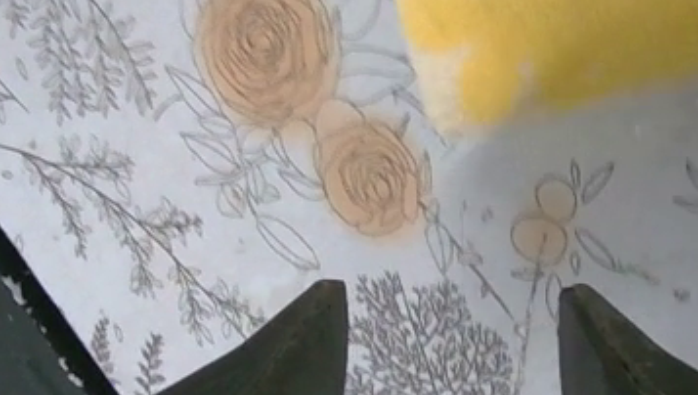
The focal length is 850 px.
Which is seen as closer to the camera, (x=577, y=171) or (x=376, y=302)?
(x=577, y=171)

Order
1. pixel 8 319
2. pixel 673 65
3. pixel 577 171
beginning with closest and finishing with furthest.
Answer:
pixel 673 65, pixel 577 171, pixel 8 319

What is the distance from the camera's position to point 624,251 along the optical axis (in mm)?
171

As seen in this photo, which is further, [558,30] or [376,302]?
[376,302]

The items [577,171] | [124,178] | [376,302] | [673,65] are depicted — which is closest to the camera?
[673,65]

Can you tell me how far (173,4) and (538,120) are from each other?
9.9 cm

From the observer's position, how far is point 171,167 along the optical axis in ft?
0.754

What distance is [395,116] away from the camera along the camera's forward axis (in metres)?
0.192

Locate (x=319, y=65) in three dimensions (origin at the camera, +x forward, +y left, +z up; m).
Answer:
(0.199, 0.006, 0.031)

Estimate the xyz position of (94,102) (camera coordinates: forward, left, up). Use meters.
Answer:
(0.239, 0.068, 0.026)

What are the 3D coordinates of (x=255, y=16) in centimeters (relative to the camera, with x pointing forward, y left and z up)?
(20.6, 2.1, 4.3)

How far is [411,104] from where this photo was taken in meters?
0.189

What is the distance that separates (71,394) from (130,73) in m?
0.105

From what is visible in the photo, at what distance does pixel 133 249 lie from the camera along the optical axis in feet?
0.801

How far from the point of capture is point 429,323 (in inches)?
7.85

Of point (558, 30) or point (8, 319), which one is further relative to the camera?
point (8, 319)

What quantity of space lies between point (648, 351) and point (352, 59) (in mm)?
110

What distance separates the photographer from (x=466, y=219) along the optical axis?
0.619ft

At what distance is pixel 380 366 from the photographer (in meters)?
0.209

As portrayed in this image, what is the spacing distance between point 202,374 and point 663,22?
0.093 metres

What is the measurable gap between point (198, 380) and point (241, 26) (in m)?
0.123

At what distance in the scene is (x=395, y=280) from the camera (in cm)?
20.2

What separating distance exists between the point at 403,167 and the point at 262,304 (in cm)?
5.7
